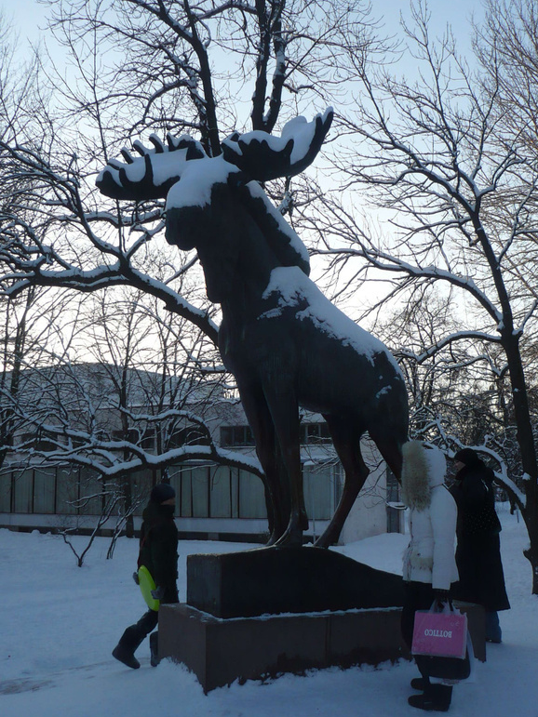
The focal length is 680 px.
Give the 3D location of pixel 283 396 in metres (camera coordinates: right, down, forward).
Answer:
(0.10, 0.26, 4.64)

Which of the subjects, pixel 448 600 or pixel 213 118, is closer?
pixel 448 600

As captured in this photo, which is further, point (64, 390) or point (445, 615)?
point (64, 390)

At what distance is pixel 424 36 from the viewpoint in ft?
36.5

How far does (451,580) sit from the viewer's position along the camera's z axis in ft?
13.1

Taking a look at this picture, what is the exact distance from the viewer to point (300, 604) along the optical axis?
14.9 feet

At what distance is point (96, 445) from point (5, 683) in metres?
5.27

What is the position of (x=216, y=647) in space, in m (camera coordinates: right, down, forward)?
(-0.31, 1.73, 4.06)

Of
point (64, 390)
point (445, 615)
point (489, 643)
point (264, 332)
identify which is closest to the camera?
point (445, 615)

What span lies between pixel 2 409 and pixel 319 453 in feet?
41.6

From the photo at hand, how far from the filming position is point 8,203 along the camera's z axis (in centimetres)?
1019

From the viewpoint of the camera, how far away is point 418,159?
1092 cm

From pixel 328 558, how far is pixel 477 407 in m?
9.08

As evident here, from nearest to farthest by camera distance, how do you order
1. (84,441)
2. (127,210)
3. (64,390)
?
(127,210) < (84,441) < (64,390)

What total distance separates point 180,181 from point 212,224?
38 centimetres

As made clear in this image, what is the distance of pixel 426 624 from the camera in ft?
12.8

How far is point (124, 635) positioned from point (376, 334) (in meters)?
8.49

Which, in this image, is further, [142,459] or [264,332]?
[142,459]

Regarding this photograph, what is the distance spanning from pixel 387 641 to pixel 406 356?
22.4 ft

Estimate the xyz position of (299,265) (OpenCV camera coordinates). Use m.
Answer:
(0.23, -0.70, 5.17)

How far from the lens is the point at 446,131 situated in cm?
1101

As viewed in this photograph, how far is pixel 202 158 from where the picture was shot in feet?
16.5

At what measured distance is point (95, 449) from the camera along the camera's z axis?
37.3ft
